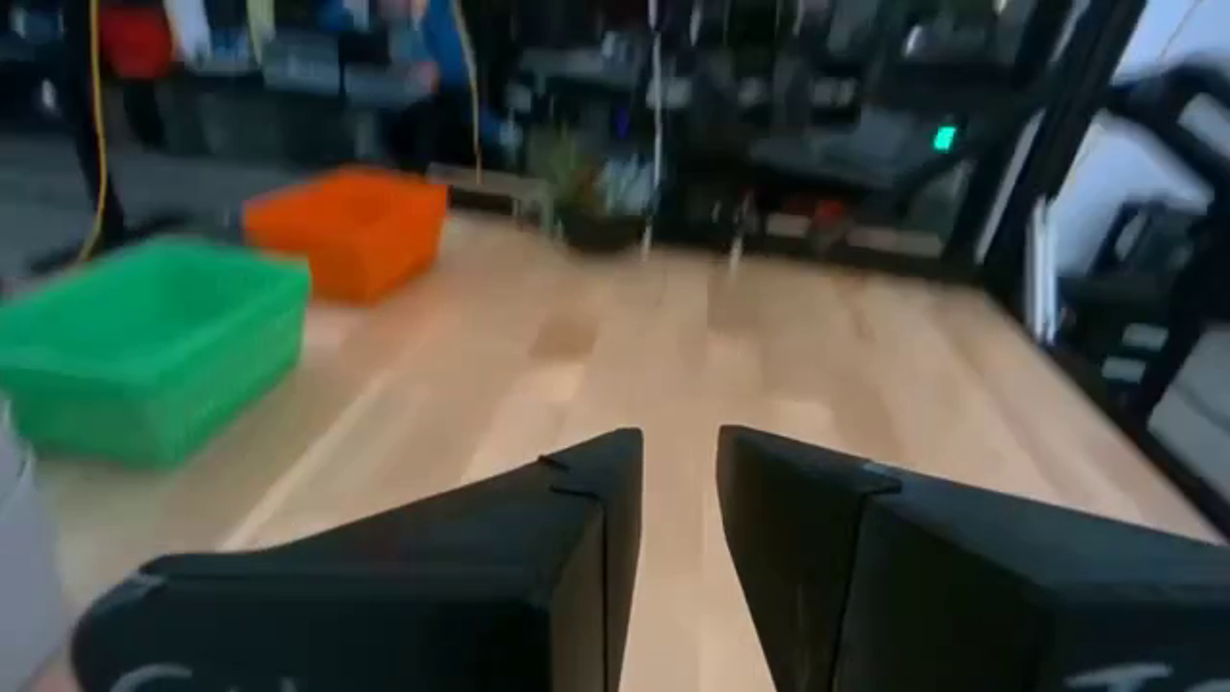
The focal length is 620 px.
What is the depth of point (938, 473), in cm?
42.5
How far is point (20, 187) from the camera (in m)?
2.77
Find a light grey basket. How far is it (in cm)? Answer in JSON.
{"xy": [31, 593], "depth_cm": 23.5}
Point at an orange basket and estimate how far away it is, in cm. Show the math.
Pixel: (366, 243)
Edge pixels: (246, 234), (439, 234)
Apparent size = 439 − 246 = 193 px
Actual size ≈ 17.1 cm
Distance = focal length × actual size / apparent size = 620 × 17.1 / 193 = 54.9 cm
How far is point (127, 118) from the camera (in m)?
2.97
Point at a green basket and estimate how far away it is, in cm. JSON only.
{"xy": [198, 298], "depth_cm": 44.1}
